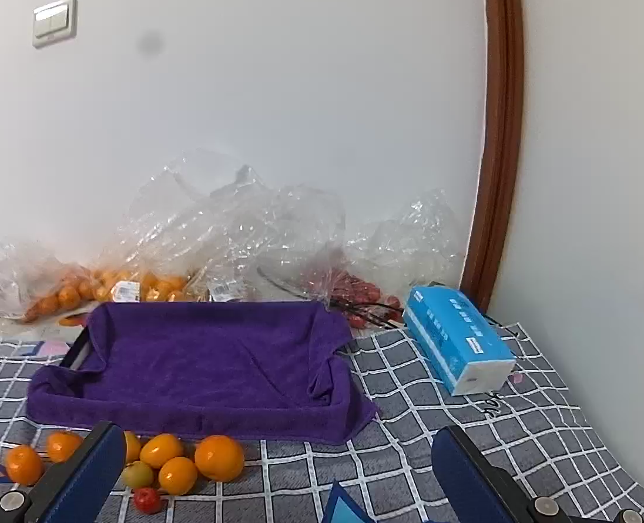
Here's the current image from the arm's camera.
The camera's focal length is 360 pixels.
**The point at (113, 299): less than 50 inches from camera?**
Yes

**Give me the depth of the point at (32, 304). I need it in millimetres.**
424 millimetres

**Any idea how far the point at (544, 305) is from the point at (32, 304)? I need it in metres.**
0.831 metres

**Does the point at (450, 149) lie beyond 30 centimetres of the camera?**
Yes

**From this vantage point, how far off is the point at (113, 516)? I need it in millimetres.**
205 millimetres

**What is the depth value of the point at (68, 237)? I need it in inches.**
21.7 inches

